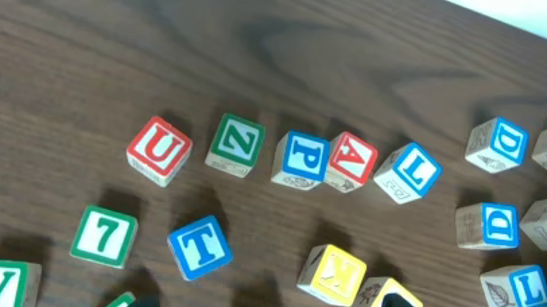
Which of the point at x=70, y=85 and the point at x=394, y=148 is at the front, depth-wise?
point at x=70, y=85
The point at x=100, y=276 — depth in centimeters? Just the number.
26.8
Let me know the depth of the point at x=263, y=177. (in centimeters) Just the number.
31.4
Checking: how far is the point at x=142, y=217 from my camera right now in centimeters? Just the number.
28.4
need distance the point at x=142, y=217 to the point at x=263, y=177
(in centimeters) Just the number.
8.8
How far does the point at x=165, y=88 lie from the point of view of this shot in centimeters? Just the number.
31.4
